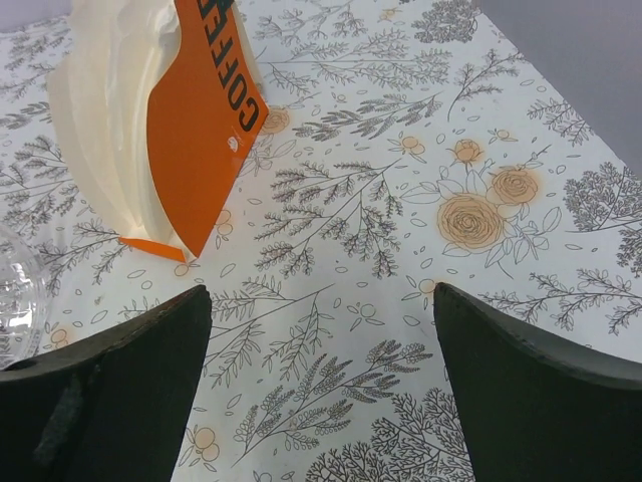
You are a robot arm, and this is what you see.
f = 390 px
Can you tell how far the surface at 123,231 is from the camera? I need it in centimeters. Return JSON.

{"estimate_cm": 24.3}

How far away from the viewer does the filter pack located at 151,121 sit? I need it in centimeters. Return JSON.

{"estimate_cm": 19.2}

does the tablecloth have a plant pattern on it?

yes, leaves and flowers

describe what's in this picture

two dark gripper fingers reach over a white tablecloth printed with leaves and flowers, with an orange and off-white coffee filter pack at the upper left and part of a clear round object at the left edge.

Which of these two is further from the camera: the surface at 274,150, the surface at 174,119? Return JSON.

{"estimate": "surface at 274,150"}

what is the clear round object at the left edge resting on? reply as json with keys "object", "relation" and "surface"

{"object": "clear round object", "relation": "on", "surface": "patterned tablecloth"}

Next, the distance between the surface at 123,231 and the filter pack located at 151,121. I need it in centimeters. Return JSON.

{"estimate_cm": 8.4}

